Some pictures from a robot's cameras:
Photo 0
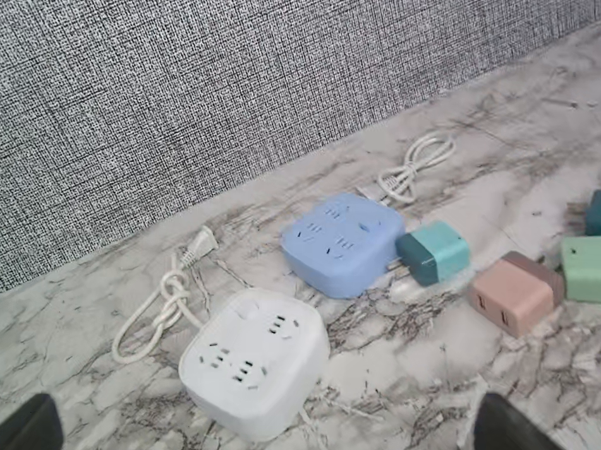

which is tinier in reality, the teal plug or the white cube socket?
teal plug
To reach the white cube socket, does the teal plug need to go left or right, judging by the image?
left
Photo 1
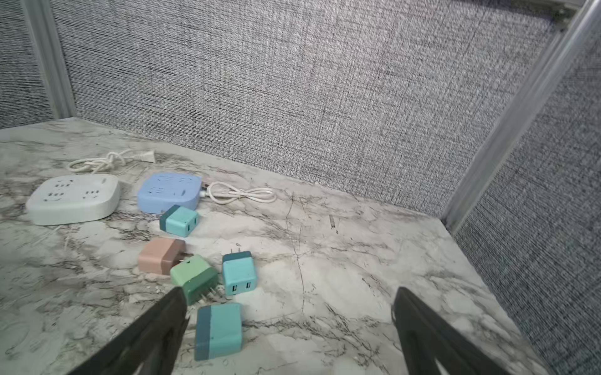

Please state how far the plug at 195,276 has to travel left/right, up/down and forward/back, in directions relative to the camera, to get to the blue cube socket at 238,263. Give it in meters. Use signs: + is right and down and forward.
0.047, -0.004, 0.029
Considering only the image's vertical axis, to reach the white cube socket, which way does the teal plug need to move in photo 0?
down
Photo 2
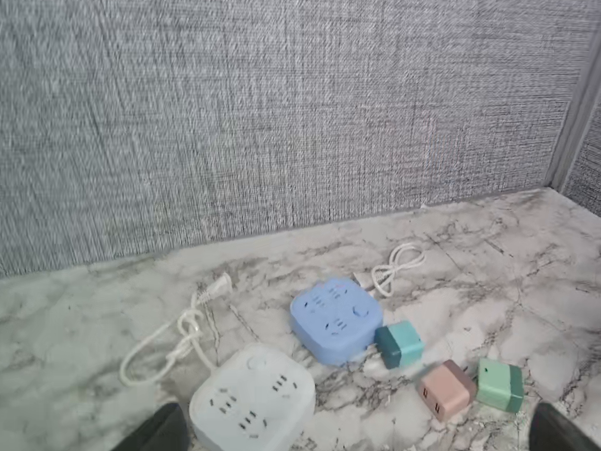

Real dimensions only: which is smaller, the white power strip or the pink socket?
pink socket
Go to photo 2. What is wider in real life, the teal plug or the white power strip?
white power strip
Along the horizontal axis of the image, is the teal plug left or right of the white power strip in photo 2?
right
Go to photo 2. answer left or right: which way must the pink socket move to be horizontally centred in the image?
left
